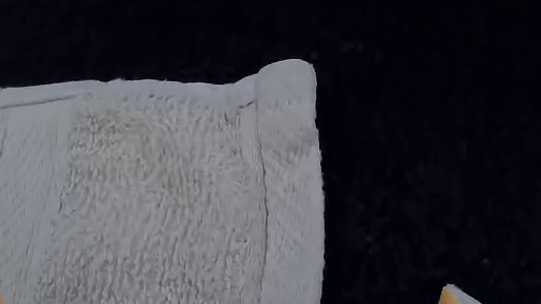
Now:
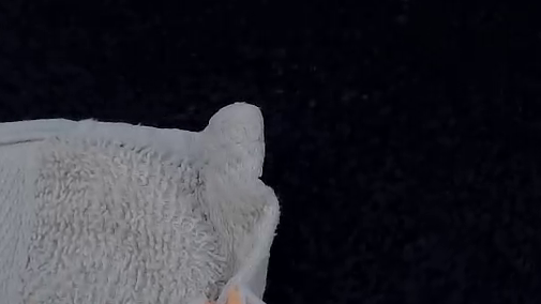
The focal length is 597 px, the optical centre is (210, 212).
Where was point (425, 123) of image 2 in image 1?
[416, 67]
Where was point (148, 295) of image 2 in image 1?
[176, 229]
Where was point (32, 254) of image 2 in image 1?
[64, 200]
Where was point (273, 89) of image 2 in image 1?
[278, 44]
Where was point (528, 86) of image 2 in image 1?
[508, 35]
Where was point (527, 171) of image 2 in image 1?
[512, 106]
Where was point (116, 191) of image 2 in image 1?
[140, 136]
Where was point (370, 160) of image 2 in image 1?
[368, 99]
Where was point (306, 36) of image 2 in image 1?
out of view
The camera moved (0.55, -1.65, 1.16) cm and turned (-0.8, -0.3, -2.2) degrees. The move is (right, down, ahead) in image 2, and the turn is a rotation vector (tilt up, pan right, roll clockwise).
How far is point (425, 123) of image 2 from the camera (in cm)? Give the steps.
In image 1: (416, 67)
Lens distortion: too large to triangulate
Depth: about 12.7 cm
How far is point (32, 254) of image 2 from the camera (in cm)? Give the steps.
In image 1: (64, 200)
Lens distortion: too large to triangulate
Depth: about 12.9 cm
